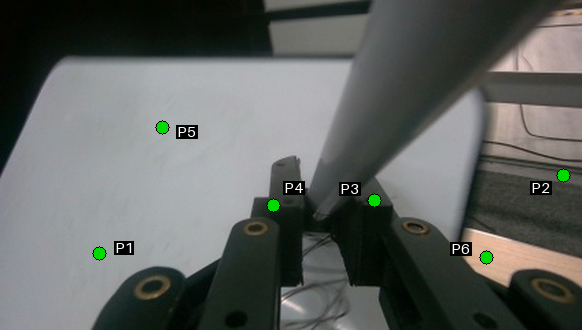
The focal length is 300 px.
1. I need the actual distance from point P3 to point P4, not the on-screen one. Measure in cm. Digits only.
2.7
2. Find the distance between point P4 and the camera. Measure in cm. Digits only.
8.0
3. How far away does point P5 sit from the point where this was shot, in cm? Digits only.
19.5
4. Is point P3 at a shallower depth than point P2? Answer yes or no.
yes
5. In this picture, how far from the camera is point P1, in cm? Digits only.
18.7
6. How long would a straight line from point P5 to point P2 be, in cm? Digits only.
158.3
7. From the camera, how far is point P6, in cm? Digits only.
29.6
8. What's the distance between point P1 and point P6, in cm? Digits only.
33.7
